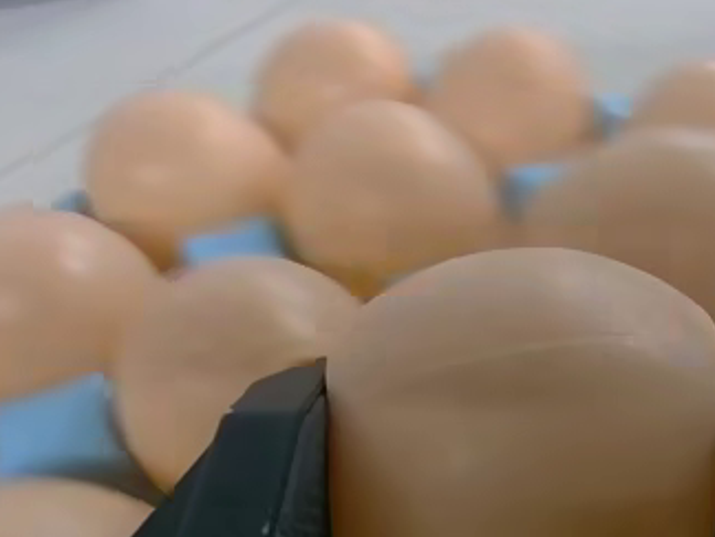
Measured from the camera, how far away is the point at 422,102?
0.229 m

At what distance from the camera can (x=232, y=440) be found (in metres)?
0.077

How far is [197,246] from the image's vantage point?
0.596ft

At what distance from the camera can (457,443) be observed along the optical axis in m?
0.082

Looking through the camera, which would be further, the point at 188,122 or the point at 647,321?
the point at 188,122

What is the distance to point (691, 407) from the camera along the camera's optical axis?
0.265 ft

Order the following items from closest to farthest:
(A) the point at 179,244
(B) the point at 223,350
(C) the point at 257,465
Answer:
(C) the point at 257,465 < (B) the point at 223,350 < (A) the point at 179,244

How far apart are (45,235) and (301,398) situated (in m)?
0.101

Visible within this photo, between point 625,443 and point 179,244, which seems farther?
point 179,244

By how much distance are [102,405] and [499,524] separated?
8.8 centimetres

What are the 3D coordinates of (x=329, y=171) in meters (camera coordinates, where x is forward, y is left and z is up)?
(0.182, 0.005, 0.020)

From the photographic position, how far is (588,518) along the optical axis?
0.259 ft

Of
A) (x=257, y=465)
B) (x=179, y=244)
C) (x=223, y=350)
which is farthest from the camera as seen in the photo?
(x=179, y=244)

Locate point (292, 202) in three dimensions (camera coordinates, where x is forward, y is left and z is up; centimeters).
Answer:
(18.8, 1.3, 1.4)

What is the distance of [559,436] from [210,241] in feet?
0.382

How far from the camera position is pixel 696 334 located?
86 mm

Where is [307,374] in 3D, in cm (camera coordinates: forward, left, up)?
(9.3, 0.5, -1.1)

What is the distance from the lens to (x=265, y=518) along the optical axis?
0.223ft

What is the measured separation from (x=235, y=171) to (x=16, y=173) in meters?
0.141

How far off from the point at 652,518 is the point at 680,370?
1.5 cm

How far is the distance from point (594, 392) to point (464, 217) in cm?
9.8

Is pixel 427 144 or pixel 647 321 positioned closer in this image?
pixel 647 321

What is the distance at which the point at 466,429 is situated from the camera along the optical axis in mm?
82
